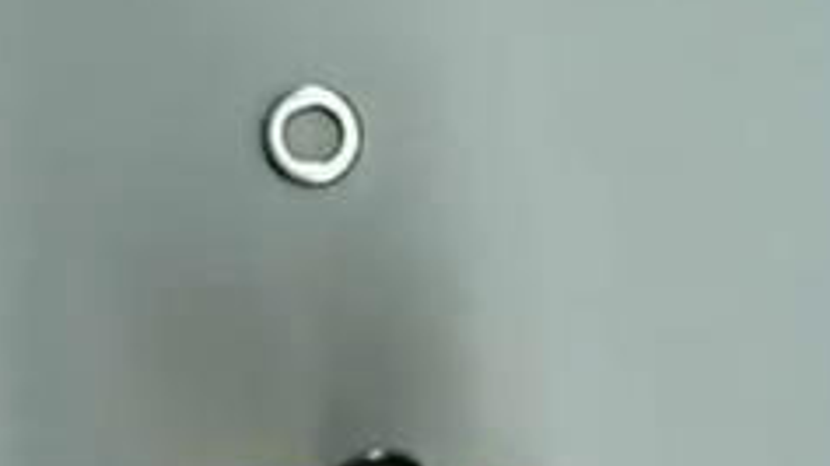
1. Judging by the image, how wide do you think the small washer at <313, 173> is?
1.8 centimetres
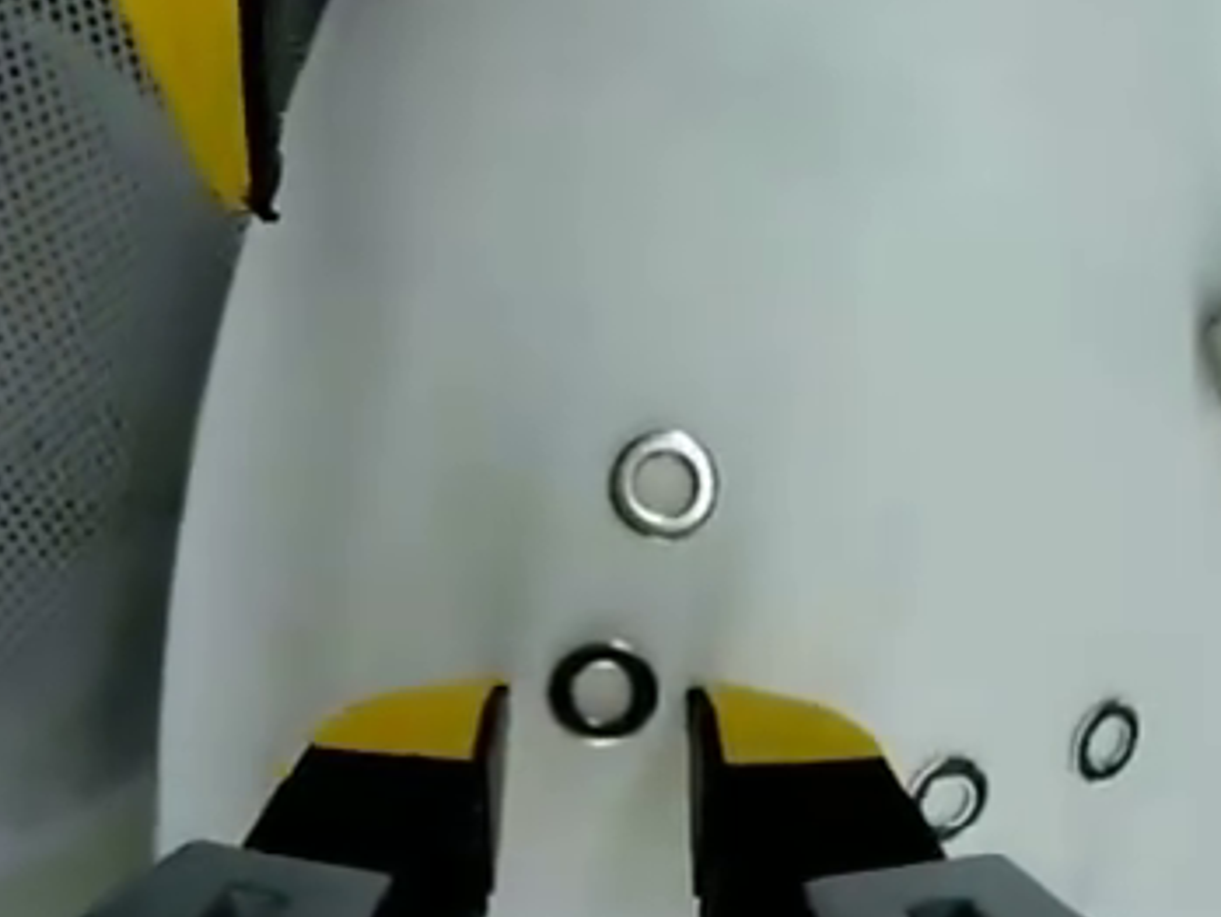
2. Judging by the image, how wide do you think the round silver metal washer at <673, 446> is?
1.9 centimetres
